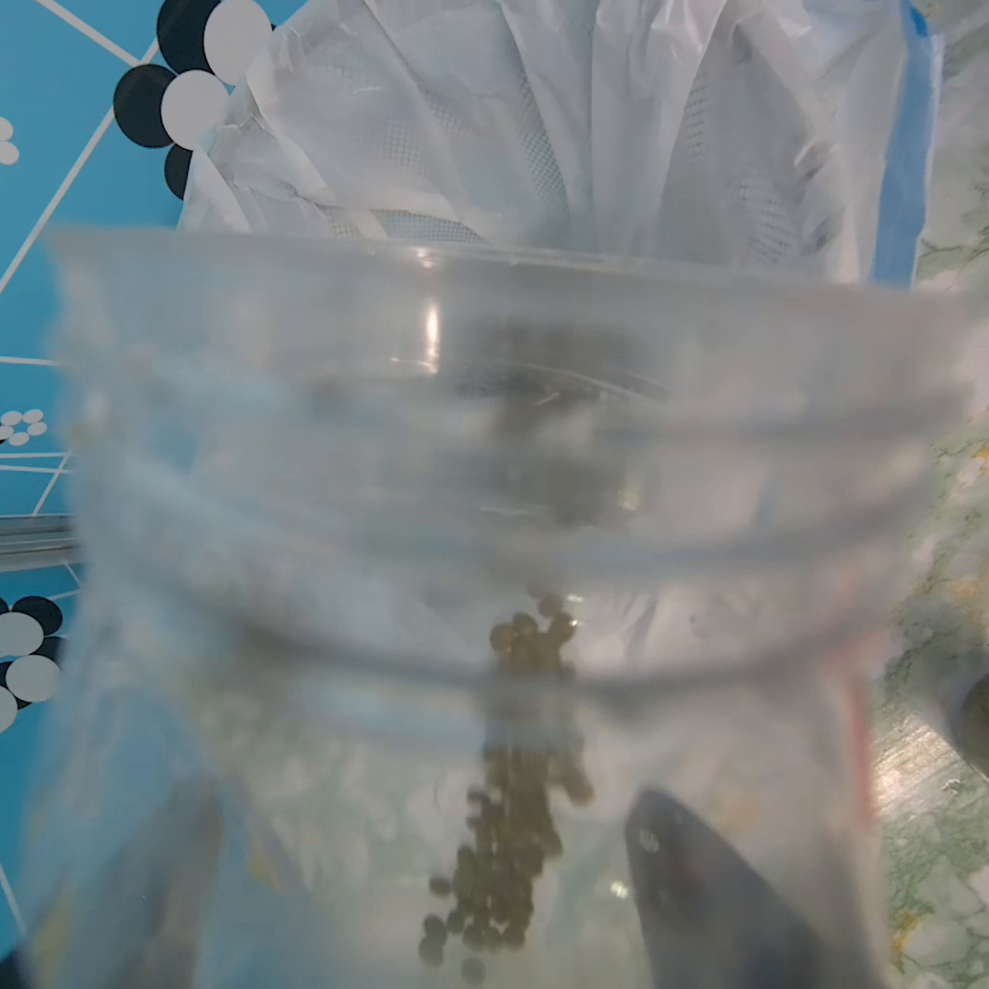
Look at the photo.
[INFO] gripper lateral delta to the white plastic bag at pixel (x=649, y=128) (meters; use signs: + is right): 0.068
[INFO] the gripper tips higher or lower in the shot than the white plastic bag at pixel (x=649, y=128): lower
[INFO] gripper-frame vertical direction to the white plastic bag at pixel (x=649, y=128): up
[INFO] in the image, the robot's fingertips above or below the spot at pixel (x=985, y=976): above
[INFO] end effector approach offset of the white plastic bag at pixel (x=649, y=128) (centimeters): 12.2
